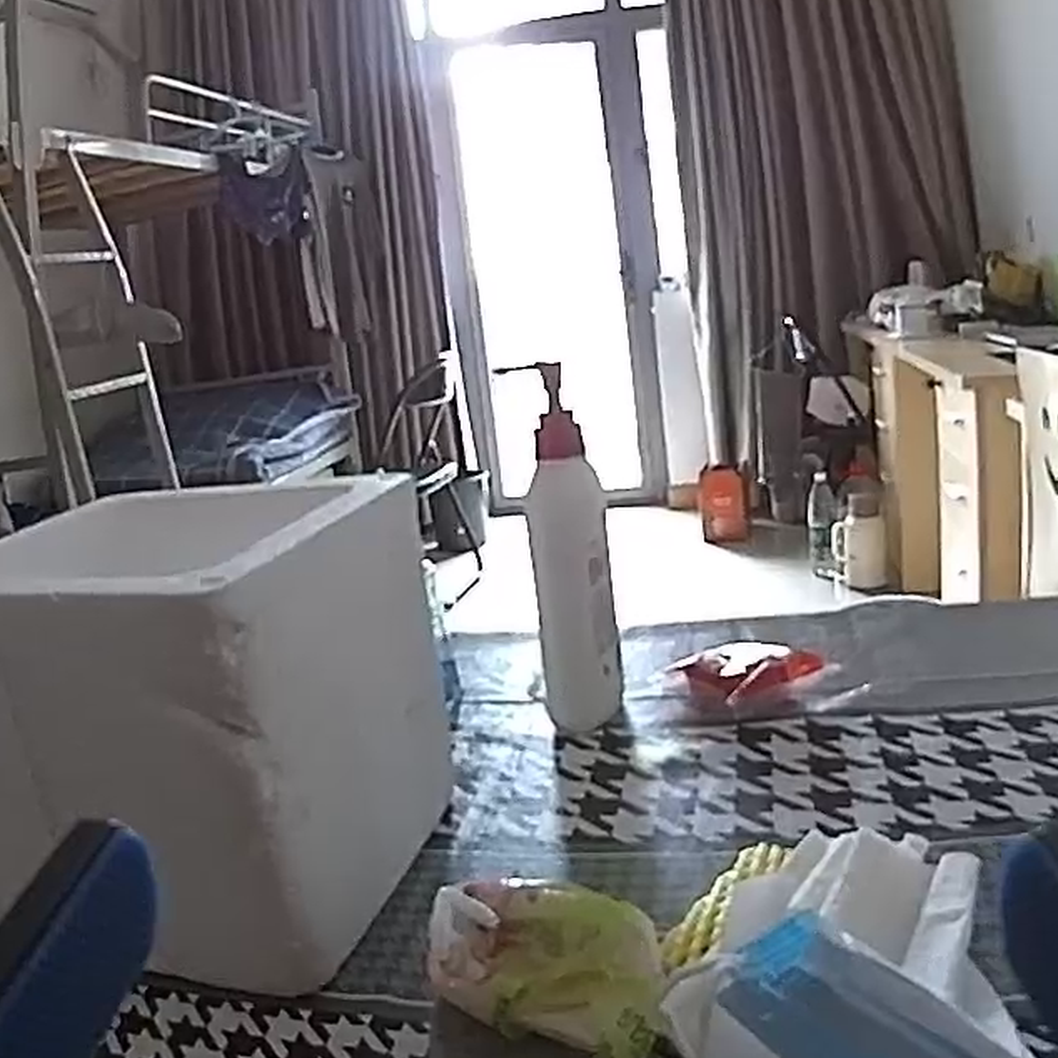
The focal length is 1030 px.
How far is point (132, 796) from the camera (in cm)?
32.9
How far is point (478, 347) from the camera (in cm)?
415.9
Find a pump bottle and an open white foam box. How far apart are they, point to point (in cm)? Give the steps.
Pump bottle: at (574, 569), depth: about 52.9 cm
Open white foam box: at (199, 720), depth: about 31.4 cm
Offset across the image: about 12.9 cm
Depth offset = 52.9 - 31.4 = 21.5 cm
Straight-line distance = sqrt(offset across the image^2 + depth offset^2) = sqrt(12.9^2 + 21.5^2) = 25.1 cm
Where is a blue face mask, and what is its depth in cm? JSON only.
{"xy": [866, 1028], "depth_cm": 22.8}
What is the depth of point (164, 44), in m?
3.853
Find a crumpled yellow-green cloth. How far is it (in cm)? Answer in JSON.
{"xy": [558, 945], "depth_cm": 29.6}
